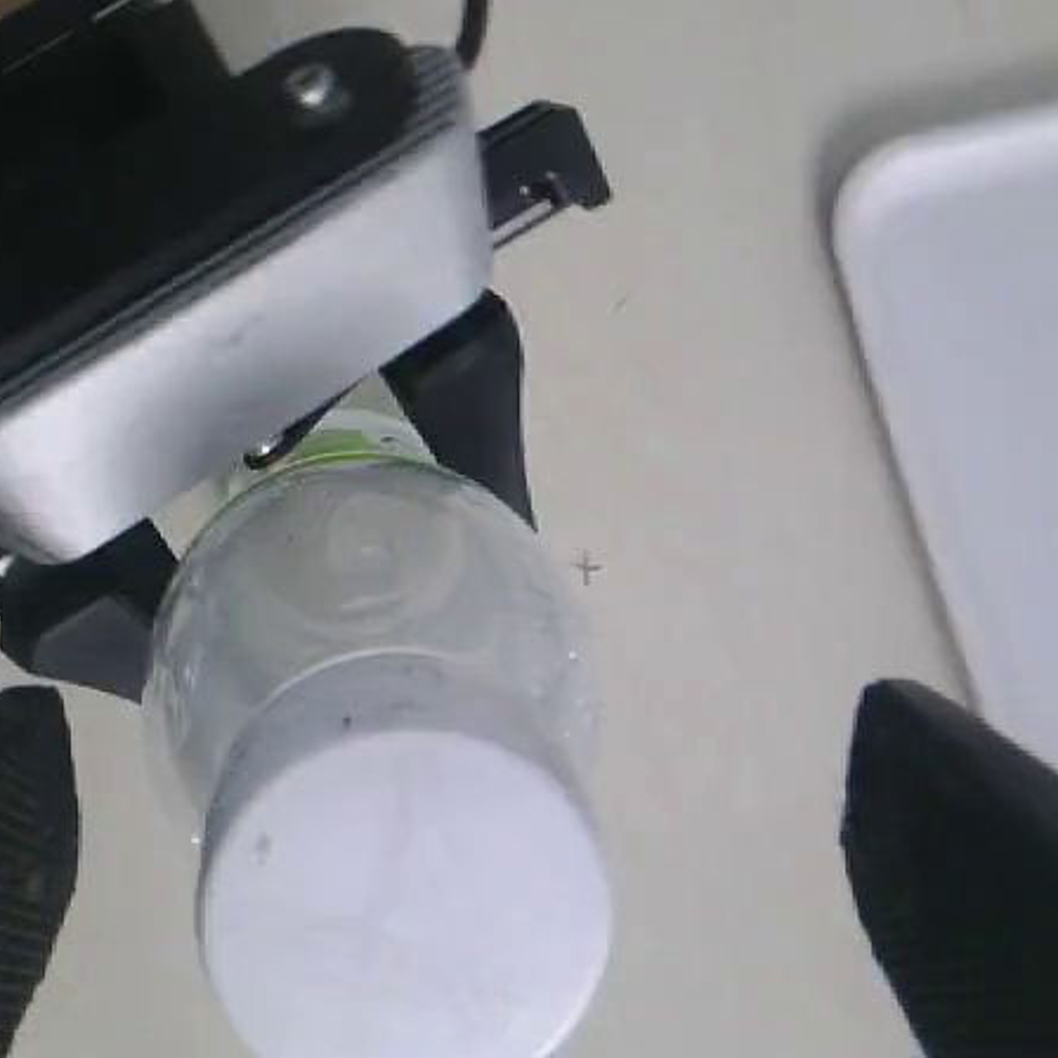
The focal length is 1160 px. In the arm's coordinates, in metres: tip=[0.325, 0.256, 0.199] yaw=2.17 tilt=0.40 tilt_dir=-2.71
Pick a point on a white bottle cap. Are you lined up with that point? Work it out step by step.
White bottle cap: at (405, 898)
Where the gripper would land: (468, 772)
Offset right in the picture ≈ -0.007 m
Offset up in the picture ≈ -0.010 m
Picture right, in the arm's axes = (cos(yaw), sin(yaw)) = (cos(2.17), sin(2.17)) = (-0.564, 0.826)
Picture up, in the arm's axes = (-sin(yaw), cos(yaw)) = (-0.826, -0.564)
Move = offset right · picture right + offset up · picture up = -0.007 · (-0.564, 0.826) + (-0.010) · (-0.826, -0.564) = (0.012, 0.000) m
Goal = tip + move = (0.325, 0.256) + (0.012, 0.000) = (0.337, 0.256) m
Distance to move = √(0.012² + 0.000²) = 0.012 m
Lined up (within 0.02 m)? 0.012 < 0.02, so yes
